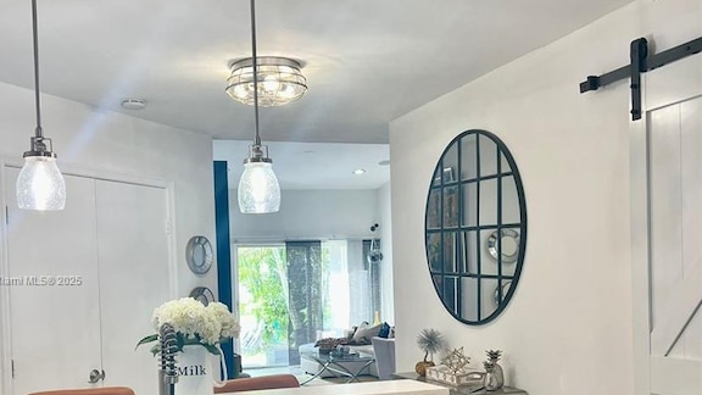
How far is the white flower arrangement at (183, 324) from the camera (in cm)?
225.2
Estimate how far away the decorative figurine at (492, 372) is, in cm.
364.6
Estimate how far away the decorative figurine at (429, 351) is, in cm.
444.1
